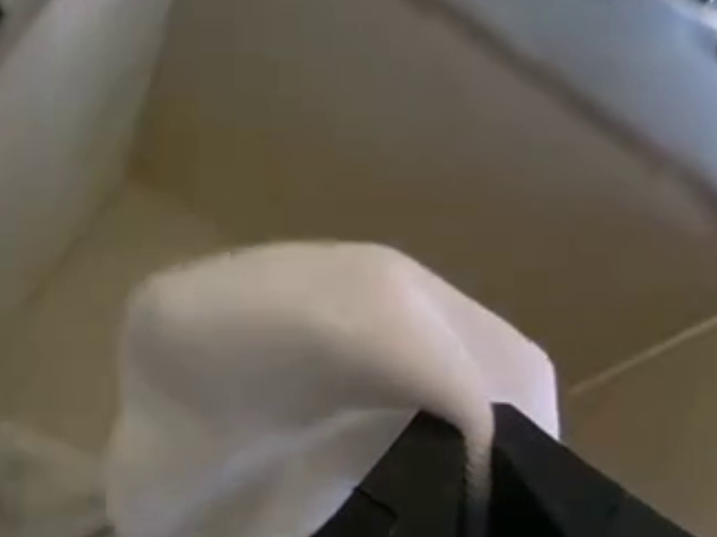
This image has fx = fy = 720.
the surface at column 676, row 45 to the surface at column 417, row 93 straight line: 259 cm
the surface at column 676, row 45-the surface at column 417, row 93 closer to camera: the surface at column 417, row 93
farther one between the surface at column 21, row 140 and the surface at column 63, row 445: the surface at column 63, row 445
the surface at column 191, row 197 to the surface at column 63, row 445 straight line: 14 cm
